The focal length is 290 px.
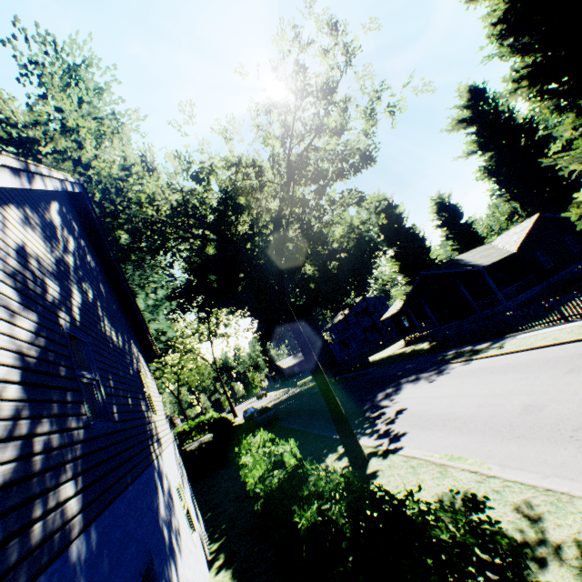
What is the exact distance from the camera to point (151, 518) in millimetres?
5035

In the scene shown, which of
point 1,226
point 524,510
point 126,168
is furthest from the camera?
point 126,168

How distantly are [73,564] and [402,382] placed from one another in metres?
19.3

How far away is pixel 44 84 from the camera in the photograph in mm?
15930

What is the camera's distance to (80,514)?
2951 millimetres

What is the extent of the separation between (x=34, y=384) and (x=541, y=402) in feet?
38.2

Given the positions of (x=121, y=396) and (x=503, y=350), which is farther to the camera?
(x=503, y=350)

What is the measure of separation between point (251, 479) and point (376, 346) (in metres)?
52.4

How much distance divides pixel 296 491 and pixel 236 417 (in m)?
53.8

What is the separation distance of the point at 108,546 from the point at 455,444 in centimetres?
886

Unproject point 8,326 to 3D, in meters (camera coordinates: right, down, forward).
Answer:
(-2.84, 0.36, 2.93)

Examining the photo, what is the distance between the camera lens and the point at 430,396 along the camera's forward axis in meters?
13.8

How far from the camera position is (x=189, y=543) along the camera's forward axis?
23.5ft

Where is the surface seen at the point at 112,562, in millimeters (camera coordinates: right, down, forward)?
(-1973, 2997, 3213)

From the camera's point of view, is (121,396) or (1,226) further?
(121,396)

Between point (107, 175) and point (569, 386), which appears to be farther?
point (569, 386)

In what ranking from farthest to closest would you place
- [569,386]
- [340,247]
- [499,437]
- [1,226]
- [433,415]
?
[340,247]
[433,415]
[569,386]
[499,437]
[1,226]

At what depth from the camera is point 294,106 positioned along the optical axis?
11.2 m

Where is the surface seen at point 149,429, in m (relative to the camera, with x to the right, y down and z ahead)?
(-3.62, 3.55, 7.45)

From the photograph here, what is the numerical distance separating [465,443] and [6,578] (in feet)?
32.0

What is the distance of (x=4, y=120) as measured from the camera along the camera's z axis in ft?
25.1

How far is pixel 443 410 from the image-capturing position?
11398 millimetres

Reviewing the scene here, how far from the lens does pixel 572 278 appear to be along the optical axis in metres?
26.5
